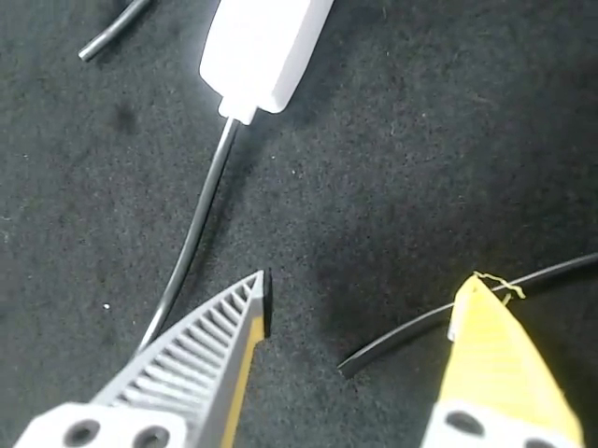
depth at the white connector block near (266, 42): 13.0 centimeters
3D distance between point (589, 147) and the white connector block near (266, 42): 9.7 centimeters
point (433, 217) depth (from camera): 12.9 centimeters
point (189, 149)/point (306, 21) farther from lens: point (189, 149)
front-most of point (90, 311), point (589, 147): point (589, 147)
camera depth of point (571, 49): 12.1 centimeters
